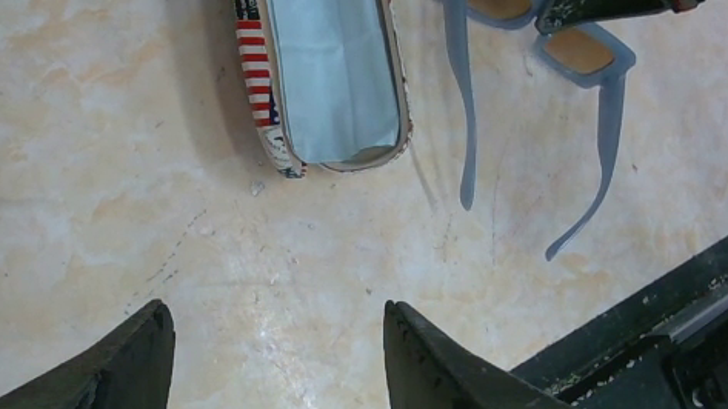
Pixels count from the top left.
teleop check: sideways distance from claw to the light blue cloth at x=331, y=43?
3 cm right.
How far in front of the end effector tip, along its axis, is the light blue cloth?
23 cm.
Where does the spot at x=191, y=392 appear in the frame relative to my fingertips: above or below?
Below.
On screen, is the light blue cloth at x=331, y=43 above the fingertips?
Yes.
